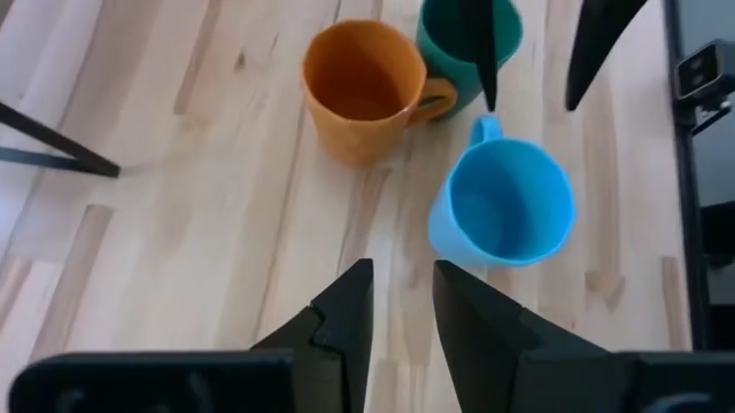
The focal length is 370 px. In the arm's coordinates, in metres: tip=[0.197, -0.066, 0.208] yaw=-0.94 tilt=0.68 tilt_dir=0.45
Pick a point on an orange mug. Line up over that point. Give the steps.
Orange mug: at (369, 87)
Where the gripper would land: (348, 312)
Error right in the image ≈ 0.012 m
Error up in the image ≈ 0.194 m
Image right, in the arm's axes = (cos(yaw), sin(yaw)) = (cos(-0.94), sin(-0.94)) = (0.590, -0.808)
Image up, in the arm's axes = (-sin(yaw), cos(yaw)) = (0.808, 0.590)
Move = error right × image right + error up × image up = 0.012 × (0.590, -0.808) + 0.194 × (0.808, 0.590) = (0.164, 0.105) m
Target = tip + move = (0.197, -0.066) + (0.164, 0.105) = (0.361, 0.039) m
Distance to move = √(0.164² + 0.105²) = 0.195 m
Lined up before moving (within 0.02 m)? 0.195 ≥ 0.02, so no
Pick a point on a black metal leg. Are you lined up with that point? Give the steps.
Black metal leg: at (100, 165)
Where the gripper would land: (348, 312)
Error right in the image ≈ -0.205 m
Error up in the image ≈ 0.113 m
Image right, in the arm's axes = (cos(yaw), sin(yaw)) = (cos(-0.94), sin(-0.94)) = (0.590, -0.808)
Image up, in the arm's axes = (-sin(yaw), cos(yaw)) = (0.808, 0.590)
Move = error right × image right + error up × image up = -0.205 × (0.590, -0.808) + 0.113 × (0.808, 0.590) = (-0.030, 0.232) m
Target = tip + move = (0.197, -0.066) + (-0.030, 0.232) = (0.167, 0.166) m
Distance to move = √((-0.030)² + 0.232²) = 0.234 m
Lined up (within 0.02 m)? 0.234 ≥ 0.02, so no
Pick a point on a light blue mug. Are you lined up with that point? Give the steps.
Light blue mug: at (503, 211)
Where the gripper would land: (348, 312)
Error right in the image ≈ 0.133 m
Error up in the image ≈ 0.085 m
Image right, in the arm's axes = (cos(yaw), sin(yaw)) = (cos(-0.94), sin(-0.94)) = (0.590, -0.808)
Image up, in the arm's axes = (-sin(yaw), cos(yaw)) = (0.808, 0.590)
Move = error right × image right + error up × image up = 0.133 × (0.590, -0.808) + 0.085 × (0.808, 0.590) = (0.147, -0.057) m
Target = tip + move = (0.197, -0.066) + (0.147, -0.057) = (0.344, -0.123) m
Distance to move = √(0.147² + (-0.057)²) = 0.158 m
Lined up (within 0.02 m)? 0.158 ≥ 0.02, so no
